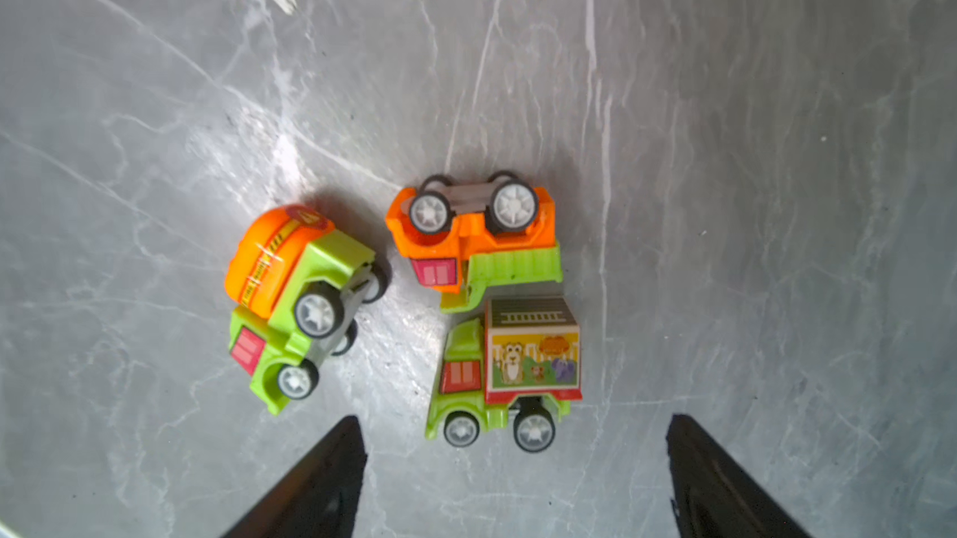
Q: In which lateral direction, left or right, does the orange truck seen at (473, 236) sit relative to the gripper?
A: left
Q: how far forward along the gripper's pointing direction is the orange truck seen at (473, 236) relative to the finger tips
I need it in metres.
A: approximately 0.031 m
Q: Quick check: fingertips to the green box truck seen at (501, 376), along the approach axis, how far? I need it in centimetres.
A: approximately 2.1 cm
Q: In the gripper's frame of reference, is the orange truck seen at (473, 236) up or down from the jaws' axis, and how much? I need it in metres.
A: 0.037 m up
